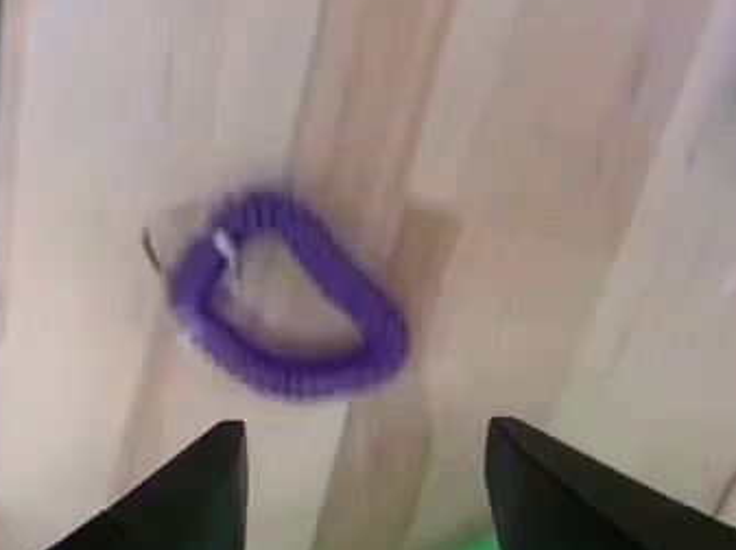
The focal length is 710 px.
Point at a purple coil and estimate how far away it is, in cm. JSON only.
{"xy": [260, 212], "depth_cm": 14.9}
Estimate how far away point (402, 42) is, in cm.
13.7
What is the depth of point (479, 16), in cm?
13.3
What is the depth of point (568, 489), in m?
0.080
